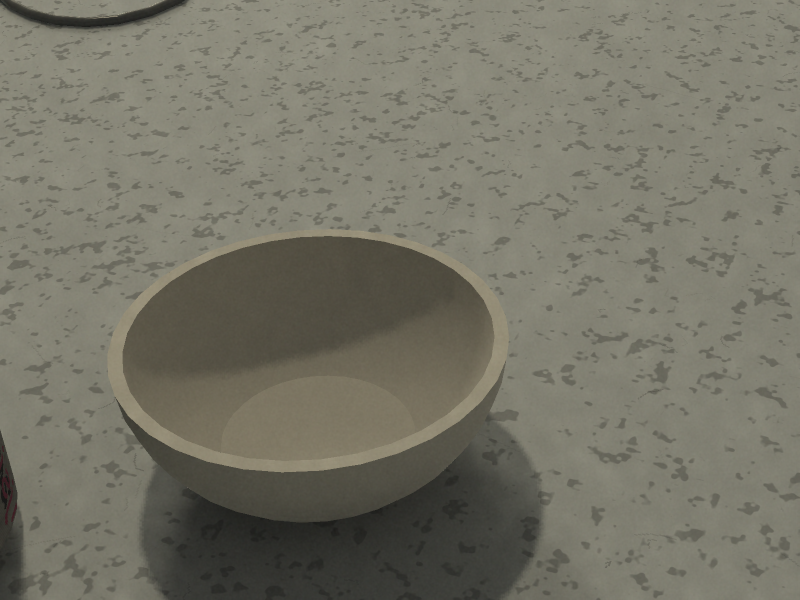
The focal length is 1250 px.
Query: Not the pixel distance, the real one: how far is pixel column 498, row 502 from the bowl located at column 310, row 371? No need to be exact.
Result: Approx. 0.06 m.
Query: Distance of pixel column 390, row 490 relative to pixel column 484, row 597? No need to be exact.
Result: Approx. 0.03 m.
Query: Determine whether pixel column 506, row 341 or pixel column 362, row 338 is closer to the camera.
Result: Pixel column 506, row 341.
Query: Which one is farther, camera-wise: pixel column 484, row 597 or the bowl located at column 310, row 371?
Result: The bowl located at column 310, row 371.
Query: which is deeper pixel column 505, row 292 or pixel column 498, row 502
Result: Pixel column 505, row 292.
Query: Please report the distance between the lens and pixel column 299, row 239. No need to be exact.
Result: Approx. 0.29 m.
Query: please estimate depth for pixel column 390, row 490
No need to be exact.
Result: Approx. 0.24 m.
